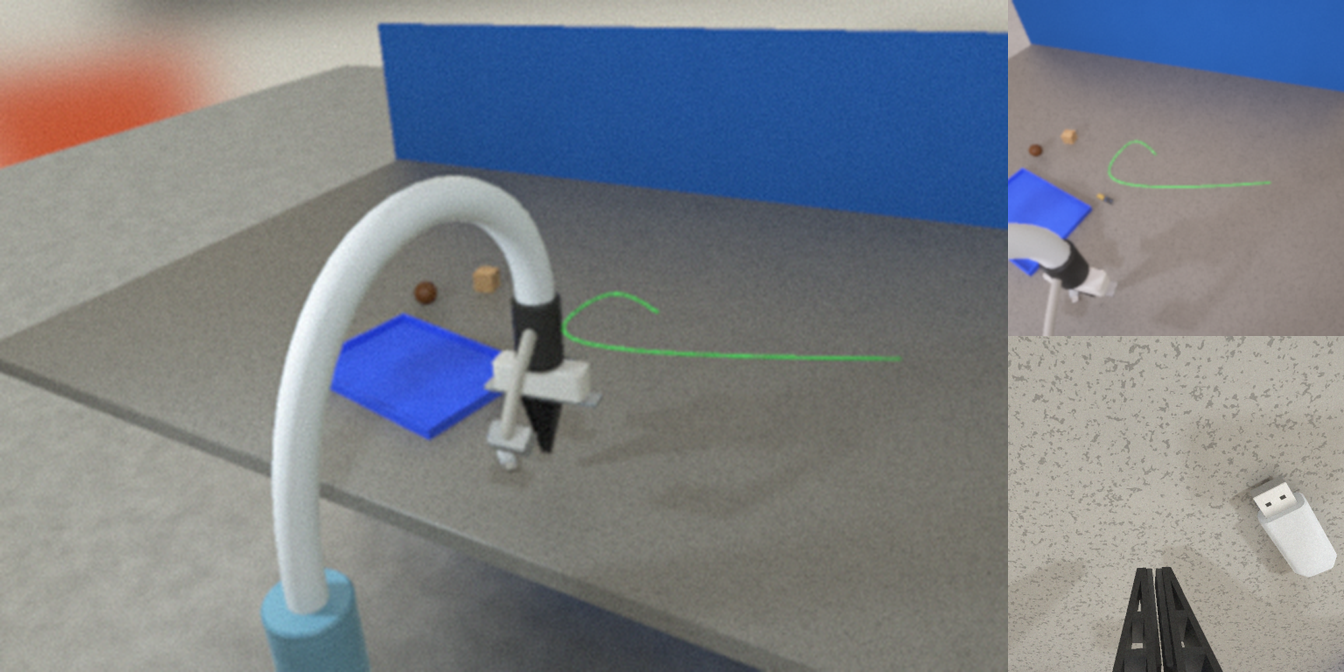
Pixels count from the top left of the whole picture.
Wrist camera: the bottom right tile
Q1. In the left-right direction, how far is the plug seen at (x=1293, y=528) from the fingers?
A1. 5.2cm to the right

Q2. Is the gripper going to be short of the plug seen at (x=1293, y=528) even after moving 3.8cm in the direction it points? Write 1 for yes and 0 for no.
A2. 0

